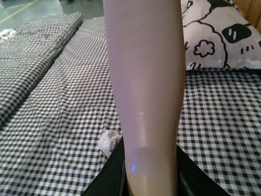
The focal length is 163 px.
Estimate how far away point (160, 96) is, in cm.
7.1
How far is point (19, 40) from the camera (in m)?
1.155
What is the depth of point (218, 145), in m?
0.446
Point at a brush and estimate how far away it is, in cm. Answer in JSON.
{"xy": [142, 81], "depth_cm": 7.2}
